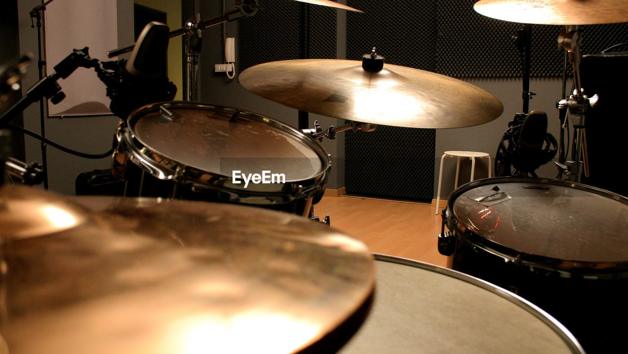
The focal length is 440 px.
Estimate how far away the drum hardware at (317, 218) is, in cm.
125.6
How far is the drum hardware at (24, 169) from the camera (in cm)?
33.6
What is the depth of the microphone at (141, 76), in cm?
111.2
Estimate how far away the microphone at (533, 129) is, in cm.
150.1
